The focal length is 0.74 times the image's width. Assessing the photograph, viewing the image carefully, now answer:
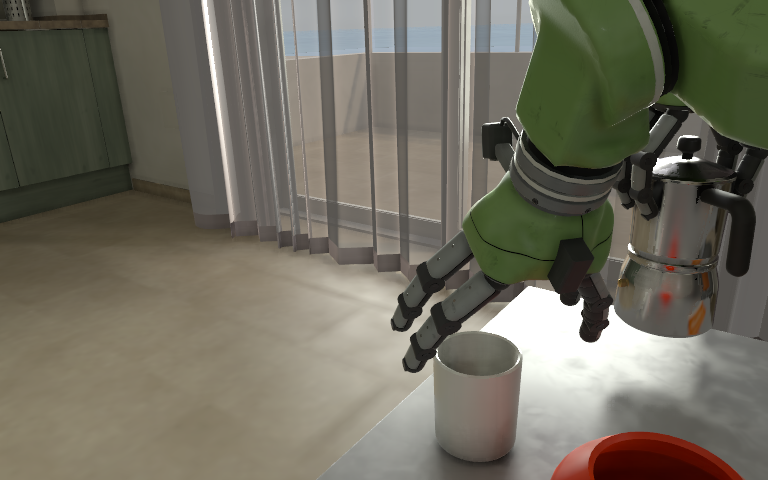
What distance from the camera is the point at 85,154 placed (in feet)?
9.73

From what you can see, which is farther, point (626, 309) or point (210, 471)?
point (210, 471)

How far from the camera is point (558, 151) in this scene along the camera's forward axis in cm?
29.0

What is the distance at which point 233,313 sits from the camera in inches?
70.38

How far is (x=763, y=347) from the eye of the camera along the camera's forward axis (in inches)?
26.85

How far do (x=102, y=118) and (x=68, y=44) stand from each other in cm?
38.3

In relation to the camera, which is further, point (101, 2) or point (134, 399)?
point (101, 2)

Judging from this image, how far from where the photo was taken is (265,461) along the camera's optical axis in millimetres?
1168

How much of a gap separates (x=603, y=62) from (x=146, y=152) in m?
3.17

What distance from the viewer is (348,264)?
2121 millimetres

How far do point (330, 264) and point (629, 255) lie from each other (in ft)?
5.22

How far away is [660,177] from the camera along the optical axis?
0.55 metres

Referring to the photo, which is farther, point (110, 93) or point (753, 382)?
point (110, 93)

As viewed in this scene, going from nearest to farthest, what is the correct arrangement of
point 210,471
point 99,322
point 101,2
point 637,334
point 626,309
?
1. point 626,309
2. point 637,334
3. point 210,471
4. point 99,322
5. point 101,2

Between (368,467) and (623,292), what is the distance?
1.071 ft

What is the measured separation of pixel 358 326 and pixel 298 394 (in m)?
0.35

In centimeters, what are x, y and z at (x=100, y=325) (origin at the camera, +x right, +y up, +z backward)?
(-86.1, -26.0, -174.1)

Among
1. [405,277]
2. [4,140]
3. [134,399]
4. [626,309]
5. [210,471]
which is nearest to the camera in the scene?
[626,309]

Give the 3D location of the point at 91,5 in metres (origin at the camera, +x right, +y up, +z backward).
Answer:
(-1.513, 1.213, -2.966)

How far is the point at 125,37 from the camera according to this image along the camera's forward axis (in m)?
2.88

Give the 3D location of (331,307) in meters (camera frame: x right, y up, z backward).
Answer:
(-0.165, -0.212, -1.805)

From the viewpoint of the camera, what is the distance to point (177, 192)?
3.00 meters

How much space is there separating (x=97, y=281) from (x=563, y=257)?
6.770 feet
